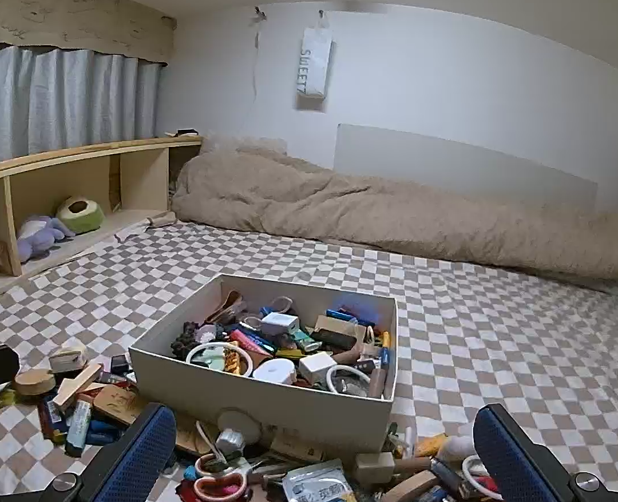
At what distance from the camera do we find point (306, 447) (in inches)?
13.14

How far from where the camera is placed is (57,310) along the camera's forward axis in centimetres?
59.1

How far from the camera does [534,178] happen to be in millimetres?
1244

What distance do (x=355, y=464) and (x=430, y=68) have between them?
55.59 inches

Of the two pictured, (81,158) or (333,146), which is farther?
(333,146)

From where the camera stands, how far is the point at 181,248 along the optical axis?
39.86 inches

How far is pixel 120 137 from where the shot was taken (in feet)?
4.290

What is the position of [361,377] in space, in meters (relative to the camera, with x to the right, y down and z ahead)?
(0.068, 0.164, 0.435)

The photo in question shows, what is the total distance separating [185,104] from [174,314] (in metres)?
1.370

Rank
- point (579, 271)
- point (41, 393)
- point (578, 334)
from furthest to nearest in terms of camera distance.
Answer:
1. point (579, 271)
2. point (578, 334)
3. point (41, 393)

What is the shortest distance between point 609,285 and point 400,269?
790 mm

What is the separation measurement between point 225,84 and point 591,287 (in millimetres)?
1681

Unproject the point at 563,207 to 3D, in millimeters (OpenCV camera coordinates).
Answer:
(973, -207, 1104)

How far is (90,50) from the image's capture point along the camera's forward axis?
996 mm

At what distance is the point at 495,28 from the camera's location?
1.113m

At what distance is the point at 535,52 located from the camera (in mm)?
1095

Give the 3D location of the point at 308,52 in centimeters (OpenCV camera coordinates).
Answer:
(-1.0, -78.6, 123.1)

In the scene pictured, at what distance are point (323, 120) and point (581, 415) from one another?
1.341m

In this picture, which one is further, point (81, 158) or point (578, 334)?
point (81, 158)

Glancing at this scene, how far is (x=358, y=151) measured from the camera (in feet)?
4.615

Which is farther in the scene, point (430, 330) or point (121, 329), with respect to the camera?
point (430, 330)

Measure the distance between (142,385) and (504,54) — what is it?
1606 mm

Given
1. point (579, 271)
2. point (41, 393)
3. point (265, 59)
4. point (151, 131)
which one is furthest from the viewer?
point (151, 131)
